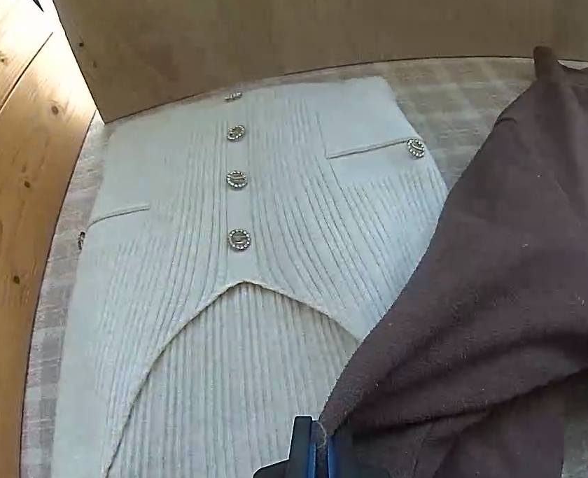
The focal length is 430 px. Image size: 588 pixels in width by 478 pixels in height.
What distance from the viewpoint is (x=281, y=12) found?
322 mm

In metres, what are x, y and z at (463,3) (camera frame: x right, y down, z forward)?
(0.145, -0.220, 0.327)

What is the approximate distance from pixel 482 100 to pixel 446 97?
1.18 inches

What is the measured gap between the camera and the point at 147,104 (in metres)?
0.36

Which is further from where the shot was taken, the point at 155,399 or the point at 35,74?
the point at 35,74

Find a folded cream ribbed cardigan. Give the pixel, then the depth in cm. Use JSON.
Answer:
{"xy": [245, 289], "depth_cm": 19.9}

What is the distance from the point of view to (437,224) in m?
0.20

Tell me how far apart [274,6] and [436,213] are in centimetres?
22.9

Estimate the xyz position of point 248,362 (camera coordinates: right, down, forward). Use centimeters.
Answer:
(-2.0, 5.3, 18.0)

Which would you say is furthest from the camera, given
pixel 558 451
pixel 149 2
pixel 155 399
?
pixel 149 2

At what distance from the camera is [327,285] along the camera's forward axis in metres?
0.19

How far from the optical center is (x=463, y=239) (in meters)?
0.17

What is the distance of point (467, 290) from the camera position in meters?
0.15

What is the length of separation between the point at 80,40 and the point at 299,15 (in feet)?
0.59

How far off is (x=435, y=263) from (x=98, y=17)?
1.040ft

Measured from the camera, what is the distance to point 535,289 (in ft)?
0.49

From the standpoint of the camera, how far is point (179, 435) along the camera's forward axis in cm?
16.6

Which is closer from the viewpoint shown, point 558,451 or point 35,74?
point 558,451
